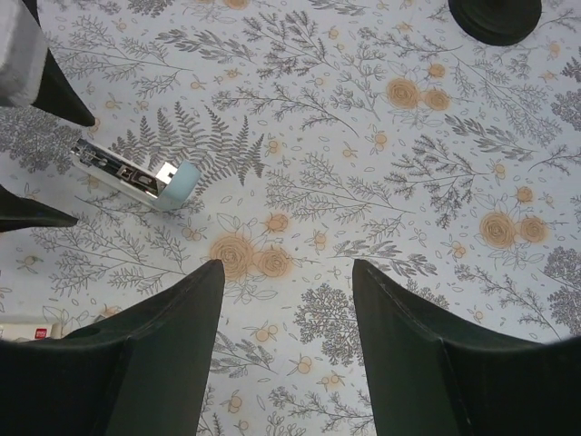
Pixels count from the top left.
The surface at (186, 100) is how far from the camera, in centimetres? A rough figure will do. Answer in JSON.

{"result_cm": 37}

Which object has the greater depth, the surface at (214, 417) or the surface at (448, 141)? Answer in JSON.

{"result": "surface at (448, 141)"}

Check whether the distance from the camera to the surface at (359, 413) exceeds 64 cm. Answer in JSON.

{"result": false}

